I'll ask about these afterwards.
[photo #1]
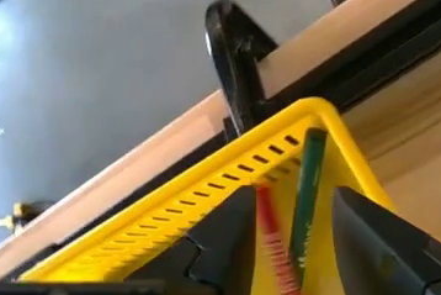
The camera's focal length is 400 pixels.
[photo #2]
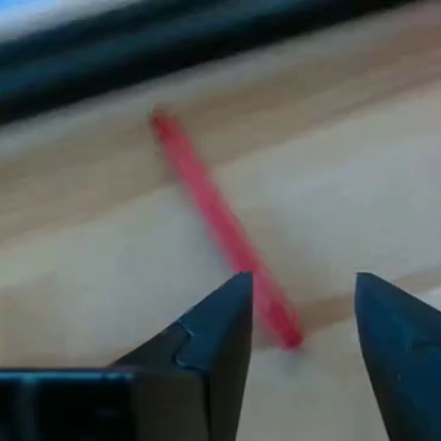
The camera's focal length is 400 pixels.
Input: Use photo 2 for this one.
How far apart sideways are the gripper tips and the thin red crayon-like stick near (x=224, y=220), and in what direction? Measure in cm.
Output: Seen from the wrist camera, the thin red crayon-like stick near (x=224, y=220) is offset from the fingertips by 2.7cm left.
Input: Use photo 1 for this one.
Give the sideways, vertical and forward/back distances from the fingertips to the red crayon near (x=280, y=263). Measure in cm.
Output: Expressed in the hand's own frame, the displacement to the red crayon near (x=280, y=263) is 0.3cm left, 5.2cm down and 4.4cm forward.
